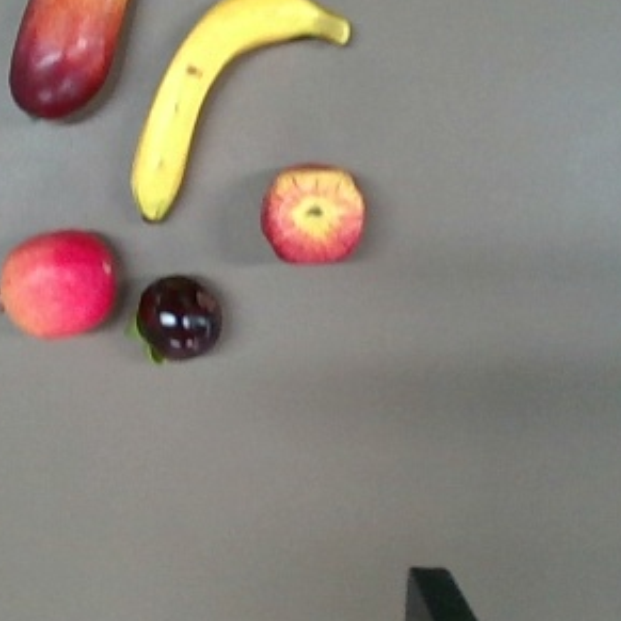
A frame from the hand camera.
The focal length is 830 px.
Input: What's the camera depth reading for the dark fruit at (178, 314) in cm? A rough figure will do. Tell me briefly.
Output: It's roughly 56 cm from the lens.
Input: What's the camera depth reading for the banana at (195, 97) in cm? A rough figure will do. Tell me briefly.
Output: It's roughly 56 cm from the lens.
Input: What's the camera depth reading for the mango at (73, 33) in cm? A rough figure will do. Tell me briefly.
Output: It's roughly 54 cm from the lens.
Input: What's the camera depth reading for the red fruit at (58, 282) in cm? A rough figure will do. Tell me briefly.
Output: It's roughly 55 cm from the lens.
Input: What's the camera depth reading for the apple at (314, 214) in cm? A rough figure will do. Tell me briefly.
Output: It's roughly 54 cm from the lens.
